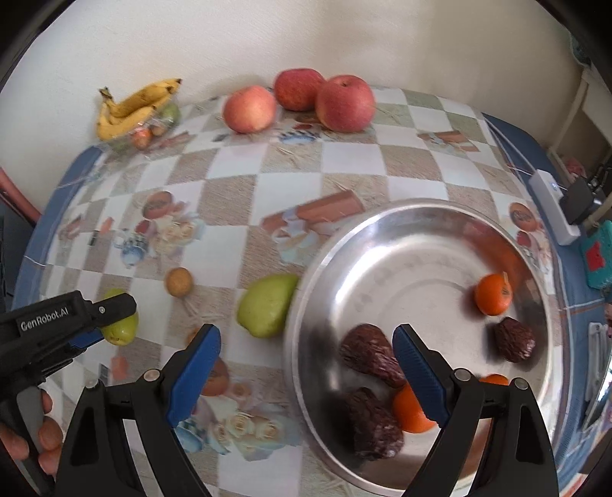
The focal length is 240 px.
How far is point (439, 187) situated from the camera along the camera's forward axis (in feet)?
0.68

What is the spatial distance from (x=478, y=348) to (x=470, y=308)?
0.04 meters

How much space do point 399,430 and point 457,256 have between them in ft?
0.50

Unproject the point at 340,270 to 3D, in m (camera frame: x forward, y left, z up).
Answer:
(0.173, -0.026, -0.006)

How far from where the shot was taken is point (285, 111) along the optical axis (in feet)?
1.00

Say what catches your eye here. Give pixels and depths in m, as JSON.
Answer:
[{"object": "bowl", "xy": [382, 226], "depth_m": 0.175}]

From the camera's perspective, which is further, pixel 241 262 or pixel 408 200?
pixel 241 262

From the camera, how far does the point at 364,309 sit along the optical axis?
0.17m

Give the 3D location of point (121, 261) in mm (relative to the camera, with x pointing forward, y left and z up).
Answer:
(218, 219, 2)

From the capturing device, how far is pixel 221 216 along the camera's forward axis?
0.733ft

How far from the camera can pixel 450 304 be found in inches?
6.64

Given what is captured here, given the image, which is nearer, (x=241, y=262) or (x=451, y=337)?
(x=451, y=337)

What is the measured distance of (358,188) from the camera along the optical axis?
214 millimetres

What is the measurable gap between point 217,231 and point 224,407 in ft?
0.53

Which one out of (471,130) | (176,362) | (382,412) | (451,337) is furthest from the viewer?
(471,130)

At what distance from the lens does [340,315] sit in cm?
17.3

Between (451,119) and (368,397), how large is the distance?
39.6cm

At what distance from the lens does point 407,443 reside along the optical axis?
0.416ft
